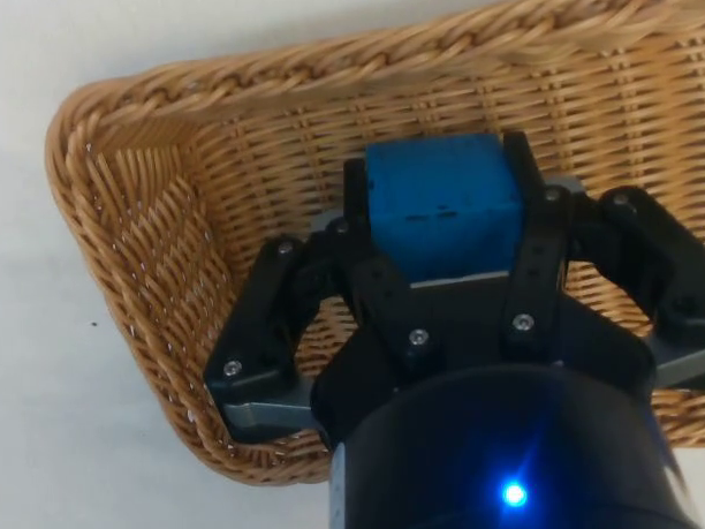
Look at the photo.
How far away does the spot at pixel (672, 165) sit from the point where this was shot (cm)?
28.1 centimeters.
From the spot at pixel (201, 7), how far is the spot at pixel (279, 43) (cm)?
3.2 centimeters.
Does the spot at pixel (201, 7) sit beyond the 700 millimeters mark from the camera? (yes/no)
No.
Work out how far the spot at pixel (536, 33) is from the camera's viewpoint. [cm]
22.2 centimeters.
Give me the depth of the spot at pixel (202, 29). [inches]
10.9 inches.
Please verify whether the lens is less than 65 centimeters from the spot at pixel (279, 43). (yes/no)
Yes.
